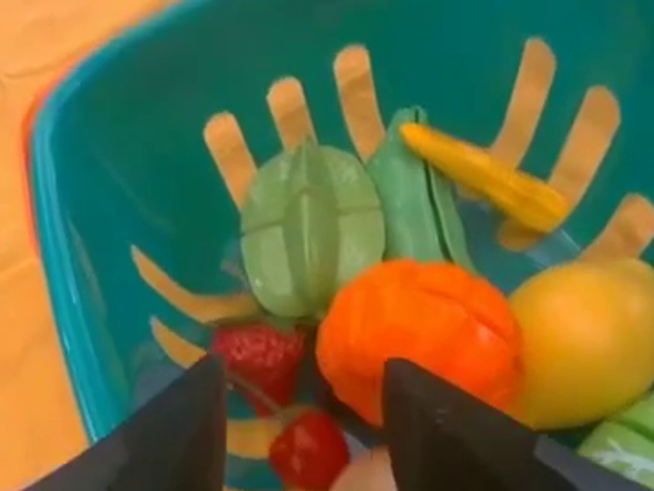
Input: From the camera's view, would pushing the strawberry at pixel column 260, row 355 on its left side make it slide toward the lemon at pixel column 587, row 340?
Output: Yes
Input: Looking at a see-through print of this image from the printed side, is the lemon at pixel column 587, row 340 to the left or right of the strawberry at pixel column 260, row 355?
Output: Right
